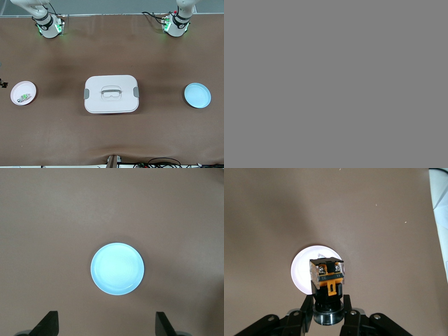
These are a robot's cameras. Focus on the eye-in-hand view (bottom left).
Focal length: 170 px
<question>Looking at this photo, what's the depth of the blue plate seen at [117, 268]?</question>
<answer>Roughly 589 mm.</answer>
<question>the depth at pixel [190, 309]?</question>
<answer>Pixel [190, 309] sits about 590 mm away.</answer>
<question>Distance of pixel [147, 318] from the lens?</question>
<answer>604 mm, roughly.</answer>
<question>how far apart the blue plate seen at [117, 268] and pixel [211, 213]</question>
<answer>Somewhere around 374 mm.</answer>
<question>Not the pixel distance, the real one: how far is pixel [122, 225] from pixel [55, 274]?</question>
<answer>I get 302 mm.</answer>
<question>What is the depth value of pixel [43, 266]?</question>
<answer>That's 612 mm.</answer>
